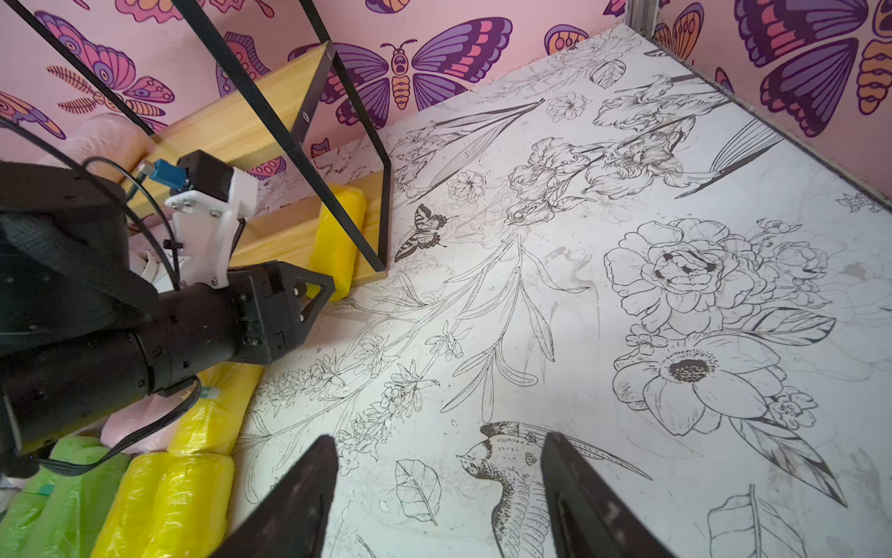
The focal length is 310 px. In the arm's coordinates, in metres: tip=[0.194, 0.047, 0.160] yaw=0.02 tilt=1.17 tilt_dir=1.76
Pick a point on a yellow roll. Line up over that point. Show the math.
Yellow roll: pixel (332, 258)
Going straight down, the gripper lands at: (528, 502)
Gap right in the image ≈ -0.167 m
Gap up in the image ≈ 0.206 m
Image right, in the arm's axes = (cos(yaw), sin(yaw)) = (cos(0.02), sin(0.02)) = (1.000, 0.020)
Image up, in the arm's axes = (-sin(yaw), cos(yaw)) = (-0.020, 1.000)
Move = gap right × image right + gap up × image up = -0.167 × (1.000, 0.020) + 0.206 × (-0.020, 1.000) = (-0.171, 0.203) m
New position = tip + move = (0.194, 0.047) + (-0.171, 0.203) = (0.023, 0.250) m
Distance to move = √((-0.171)² + 0.203²) = 0.265 m
Lined up to begin with (within 0.02 m)? 0.265 ≥ 0.02, so no
